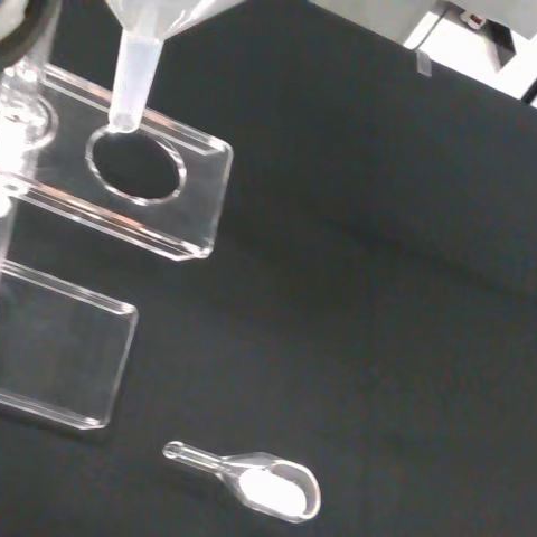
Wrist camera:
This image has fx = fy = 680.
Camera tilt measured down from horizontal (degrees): 46
